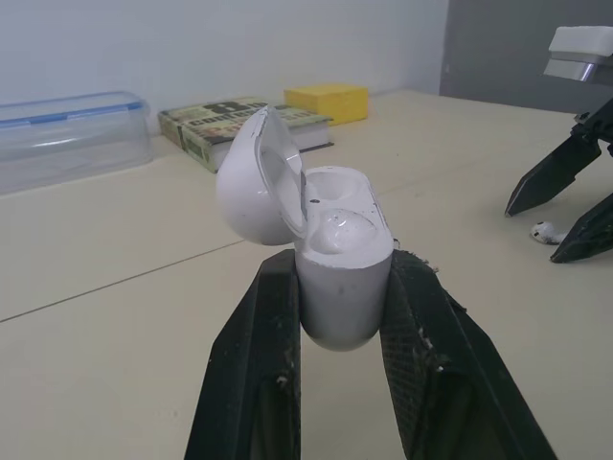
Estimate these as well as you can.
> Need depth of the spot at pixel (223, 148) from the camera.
The depth is 42.3cm.
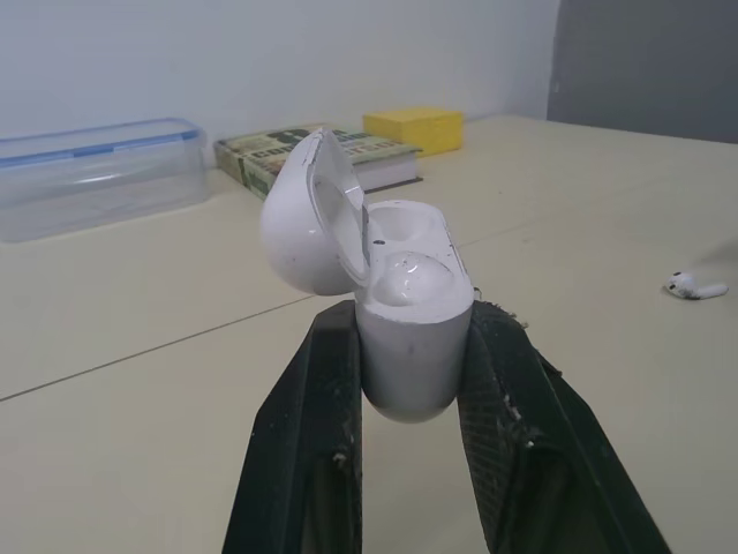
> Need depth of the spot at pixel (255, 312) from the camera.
The depth is 26.9cm.
